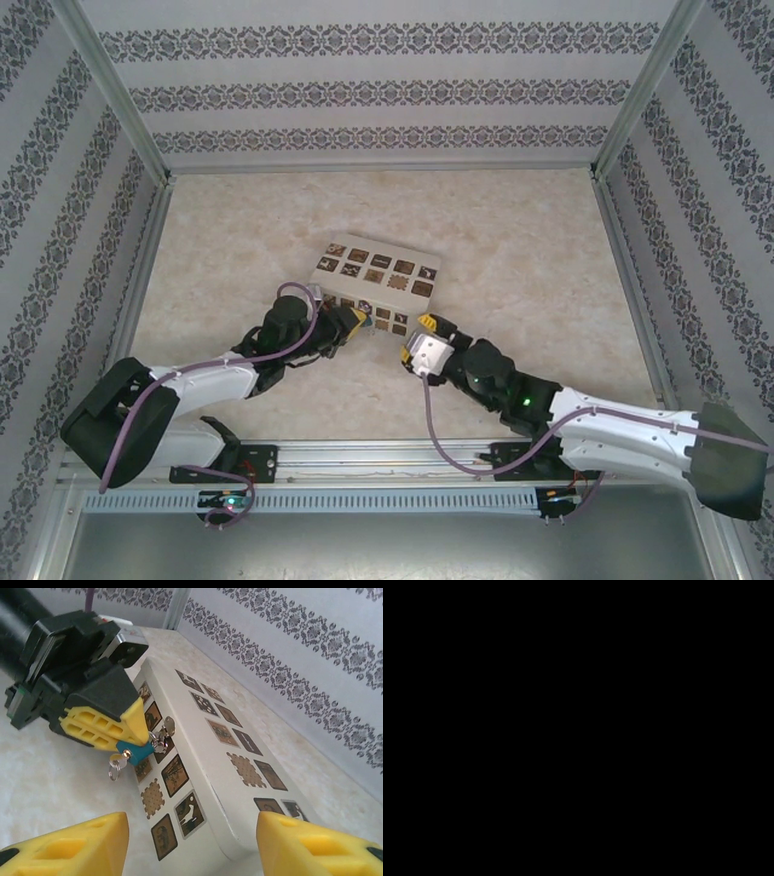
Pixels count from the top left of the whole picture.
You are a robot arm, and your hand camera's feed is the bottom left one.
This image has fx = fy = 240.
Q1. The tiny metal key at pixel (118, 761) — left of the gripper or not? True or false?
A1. True

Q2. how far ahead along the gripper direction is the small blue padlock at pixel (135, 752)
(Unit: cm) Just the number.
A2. 10.2

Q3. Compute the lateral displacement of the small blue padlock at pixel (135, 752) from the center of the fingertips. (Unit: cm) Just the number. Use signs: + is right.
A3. -4.7

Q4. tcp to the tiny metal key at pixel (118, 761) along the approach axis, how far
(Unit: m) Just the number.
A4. 0.092

